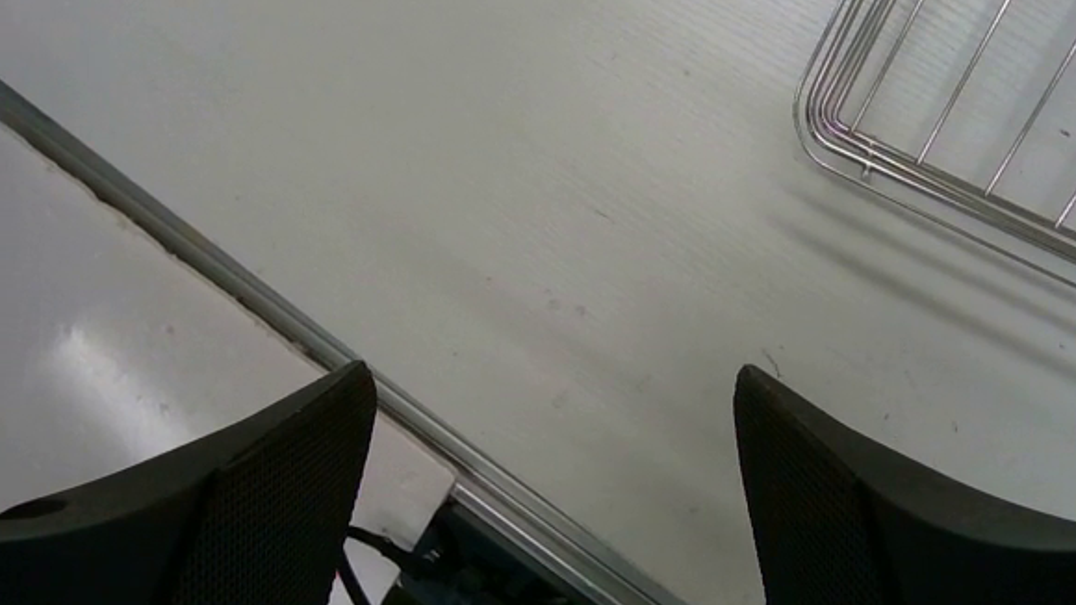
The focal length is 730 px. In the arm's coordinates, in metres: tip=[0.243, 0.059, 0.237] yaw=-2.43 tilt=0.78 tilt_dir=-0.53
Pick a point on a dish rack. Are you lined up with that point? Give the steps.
Dish rack: pixel (989, 84)
Going straight down, the gripper lands at: (713, 265)
Gap right in the picture ≈ 0.117 m
Gap up in the picture ≈ 0.084 m
Picture right, in the arm's axes = (cos(yaw), sin(yaw)) = (cos(-2.43), sin(-2.43)) = (-0.757, -0.653)
Picture up, in the arm's axes = (-sin(yaw), cos(yaw)) = (0.653, -0.757)
Move = gap right × picture right + gap up × picture up = 0.117 × (-0.757, -0.653) + 0.084 × (0.653, -0.757) = (-0.034, -0.140) m
Goal = tip + move = (0.243, 0.059) + (-0.034, -0.140) = (0.209, -0.081) m
Length of the move = √((-0.034)² + (-0.140)²) = 0.144 m
Lined up (within 0.02 m)? 0.144 ≥ 0.02, so no
